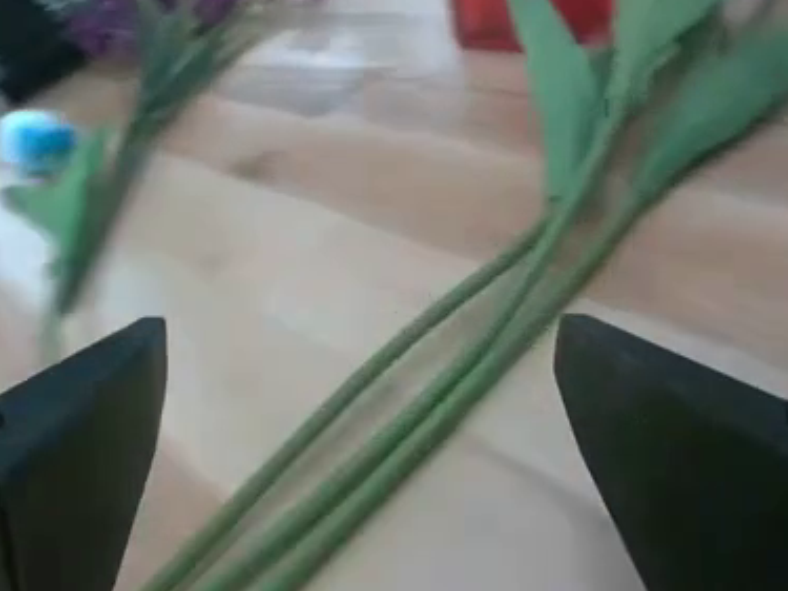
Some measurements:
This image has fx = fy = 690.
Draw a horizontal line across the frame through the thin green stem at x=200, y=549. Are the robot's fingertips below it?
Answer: No.
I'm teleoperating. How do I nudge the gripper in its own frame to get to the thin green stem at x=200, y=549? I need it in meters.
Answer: The gripper should go 0.031 m to the left, 0.058 m down and 0.014 m forward.
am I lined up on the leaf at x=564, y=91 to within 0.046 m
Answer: No
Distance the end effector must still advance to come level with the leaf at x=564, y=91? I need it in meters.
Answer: Around 0.101 m forward.
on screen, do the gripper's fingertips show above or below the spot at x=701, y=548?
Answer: In the picture, the gripper's fingertips are above the spot at x=701, y=548.
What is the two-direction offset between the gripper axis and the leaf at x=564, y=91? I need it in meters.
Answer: To center the leaf at x=564, y=91 on the tool axis, the gripper moves 0.065 m to the right and 0.022 m up.
